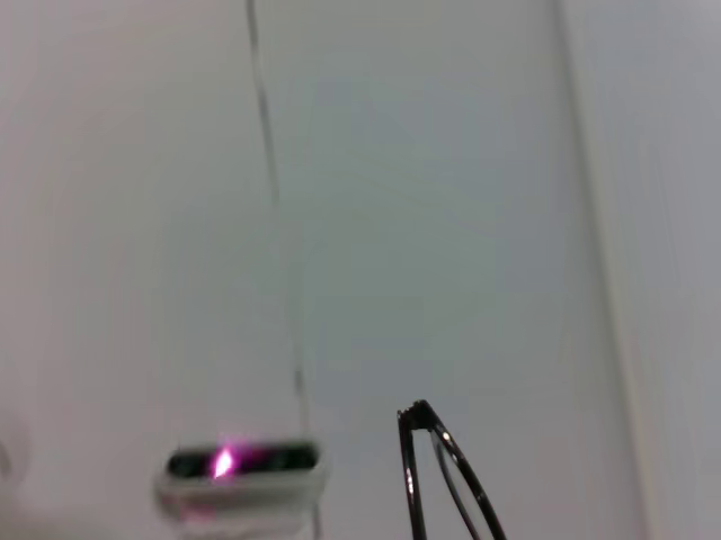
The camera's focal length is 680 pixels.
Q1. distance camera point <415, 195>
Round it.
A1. 76 cm or so.

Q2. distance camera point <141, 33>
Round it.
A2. 72 cm or so.

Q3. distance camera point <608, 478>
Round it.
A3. 77 cm or so.

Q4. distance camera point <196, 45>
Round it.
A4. 72 cm or so.

